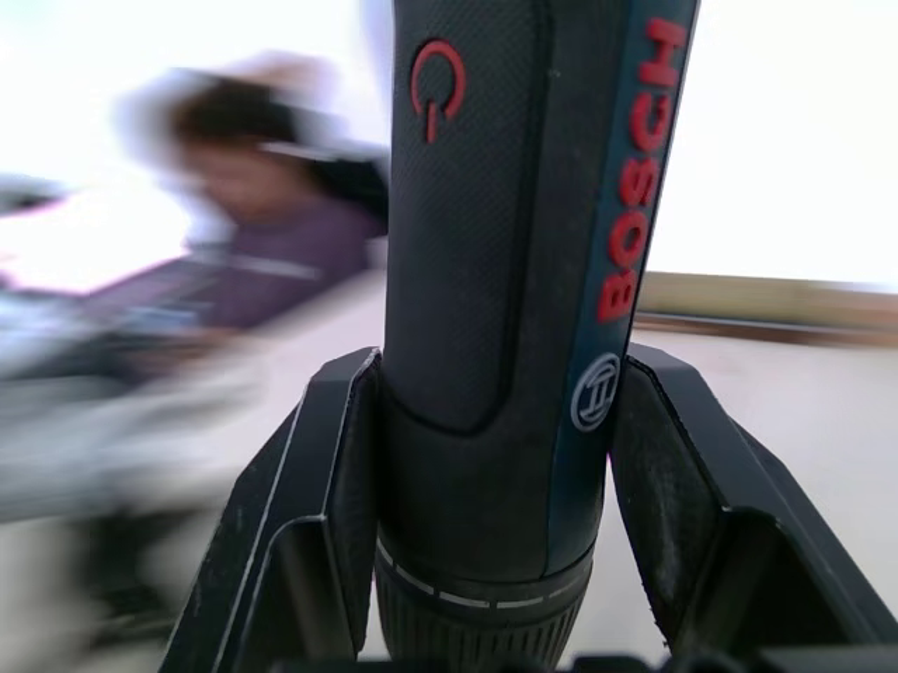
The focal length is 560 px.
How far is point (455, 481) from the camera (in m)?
0.074
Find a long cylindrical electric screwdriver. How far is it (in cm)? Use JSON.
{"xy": [535, 105], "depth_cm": 5.7}
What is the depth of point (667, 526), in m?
0.067
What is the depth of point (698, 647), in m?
0.064
